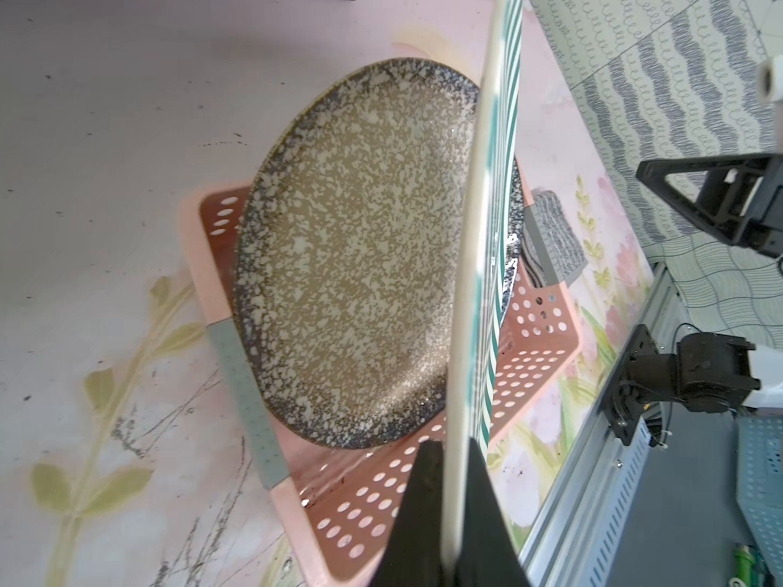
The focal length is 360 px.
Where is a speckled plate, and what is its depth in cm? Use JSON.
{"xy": [350, 220], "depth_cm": 24.1}
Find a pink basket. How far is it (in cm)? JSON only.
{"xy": [340, 495], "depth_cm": 25.5}
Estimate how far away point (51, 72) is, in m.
0.225
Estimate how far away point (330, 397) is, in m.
0.250
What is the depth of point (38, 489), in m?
0.183
